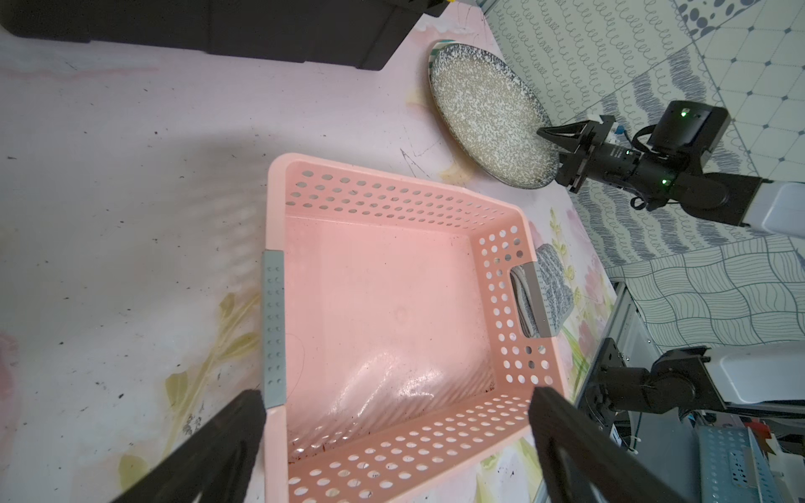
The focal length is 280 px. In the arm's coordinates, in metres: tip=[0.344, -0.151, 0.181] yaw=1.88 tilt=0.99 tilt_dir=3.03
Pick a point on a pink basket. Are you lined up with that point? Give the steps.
Pink basket: pixel (415, 371)
Where the gripper would land if lowered straight down: (288, 388)
Offset right in the image: about 0.123 m
Offset up in the image: about 0.011 m
Image right, in the arm's axes = (cos(yaw), sin(yaw)) = (cos(1.88), sin(1.88)) = (-0.304, 0.953)
Image up, in the arm's axes = (-sin(yaw), cos(yaw)) = (-0.953, -0.304)
Move = offset right * image right + offset up * image up = 0.123 * (-0.304, 0.953) + 0.011 * (-0.953, -0.304) = (-0.048, 0.114) m
Goal = tip + move = (0.344, -0.151) + (-0.048, 0.114) = (0.296, -0.037) m
Distance to move = sqrt((-0.048)^2 + 0.114^2) = 0.124 m
Lined up (within 0.02 m)? 0.124 >= 0.02, so no
